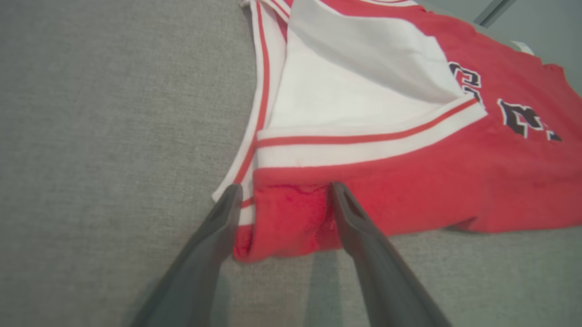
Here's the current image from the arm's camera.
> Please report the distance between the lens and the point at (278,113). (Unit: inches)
Around 5.0 inches.
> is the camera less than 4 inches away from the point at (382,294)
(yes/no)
Yes.
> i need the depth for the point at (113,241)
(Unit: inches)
Depth: 3.4 inches.
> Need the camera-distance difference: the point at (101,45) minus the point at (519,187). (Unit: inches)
Looks like -1.2 inches.
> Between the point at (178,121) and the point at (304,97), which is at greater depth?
The point at (304,97) is more distant.
